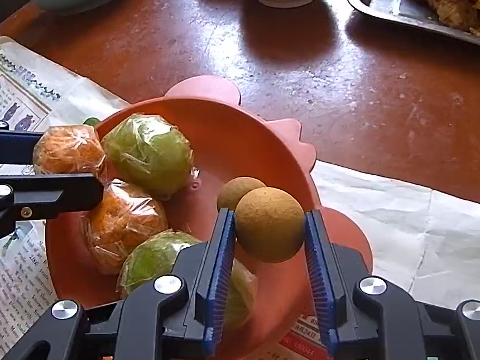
What's the range from the camera to the orange plate at (x=231, y=142)?
A: 305 millimeters B: 488 millimeters C: 782 millimeters D: 191 millimeters
Answer:
D
What's the range from the camera to the small tan round fruit at (x=268, y=215)?
A: 304 millimeters B: 186 millimeters C: 113 millimeters
Answer:
C
If you measured straight from the small tan round fruit at (x=268, y=215) to the orange plate at (x=231, y=142) with a ruler, what would you get?
A: 335 millimeters B: 167 millimeters C: 83 millimeters
Answer:
C
need width of the small tan round fruit at (x=268, y=215)
A: 24 millimeters B: 41 millimeters
Answer:
A
